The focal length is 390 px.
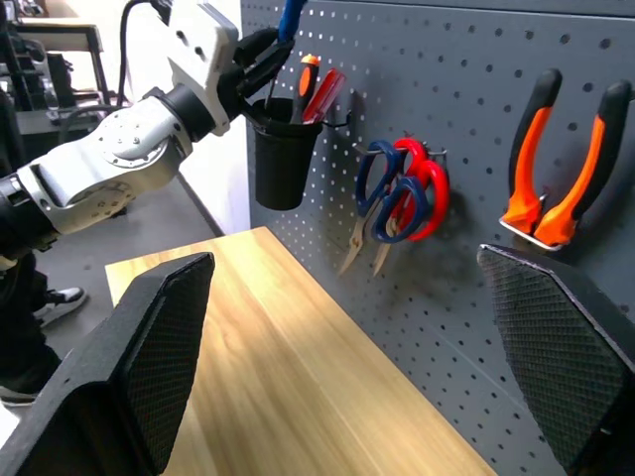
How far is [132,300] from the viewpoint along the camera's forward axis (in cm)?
7.2

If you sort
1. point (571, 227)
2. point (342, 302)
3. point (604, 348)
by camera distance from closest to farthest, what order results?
point (604, 348)
point (571, 227)
point (342, 302)

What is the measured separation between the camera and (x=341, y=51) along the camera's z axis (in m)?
0.428

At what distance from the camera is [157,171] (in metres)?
0.312

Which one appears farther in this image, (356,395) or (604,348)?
(356,395)

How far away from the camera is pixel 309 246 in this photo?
25.58 inches

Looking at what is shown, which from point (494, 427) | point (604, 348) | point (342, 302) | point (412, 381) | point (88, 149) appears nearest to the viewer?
point (604, 348)

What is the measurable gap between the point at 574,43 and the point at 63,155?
36.2cm

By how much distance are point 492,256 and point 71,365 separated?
9.3cm

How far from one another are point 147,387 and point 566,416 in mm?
75

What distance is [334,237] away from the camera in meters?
0.566

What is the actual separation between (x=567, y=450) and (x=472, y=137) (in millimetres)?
280

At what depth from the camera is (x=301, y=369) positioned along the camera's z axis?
48.1 centimetres

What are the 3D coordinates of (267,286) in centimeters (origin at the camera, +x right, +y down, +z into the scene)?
(-6.9, 7.9, 62.0)

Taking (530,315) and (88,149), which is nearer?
(530,315)

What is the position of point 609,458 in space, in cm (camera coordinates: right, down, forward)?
(5.0, 3.7, 6.3)

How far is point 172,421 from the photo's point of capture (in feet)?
0.244

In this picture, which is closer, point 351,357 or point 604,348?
point 604,348

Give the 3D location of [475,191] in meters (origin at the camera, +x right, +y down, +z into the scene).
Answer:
(0.136, -0.037, 0.318)

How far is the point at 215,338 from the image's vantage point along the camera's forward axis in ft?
1.714

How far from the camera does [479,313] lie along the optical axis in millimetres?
359

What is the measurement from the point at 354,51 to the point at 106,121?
10.01 inches

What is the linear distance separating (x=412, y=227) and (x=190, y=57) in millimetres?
220
